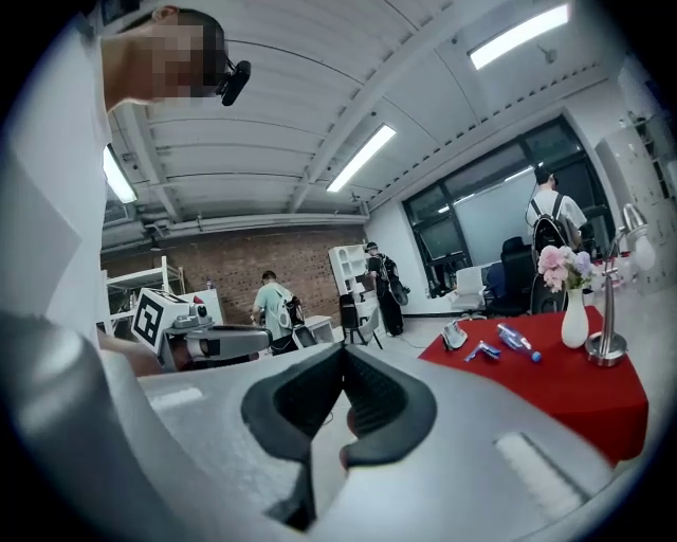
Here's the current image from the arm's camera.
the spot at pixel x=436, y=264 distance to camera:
310 cm
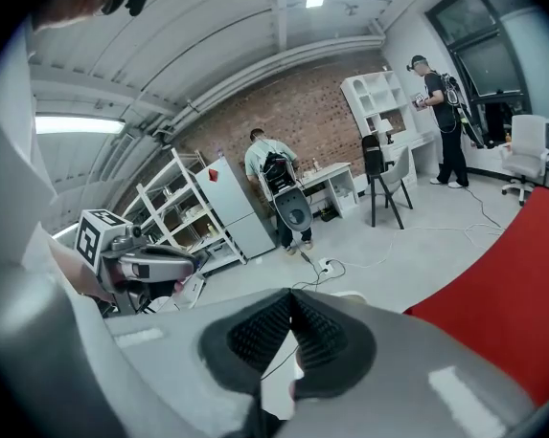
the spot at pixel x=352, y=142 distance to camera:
206 cm
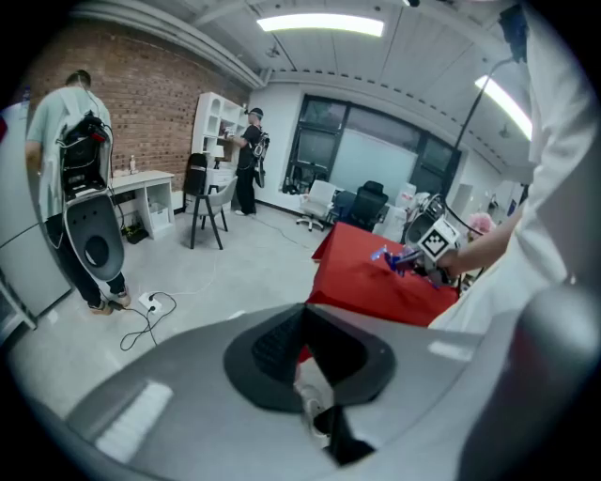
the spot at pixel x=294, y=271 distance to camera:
153 cm
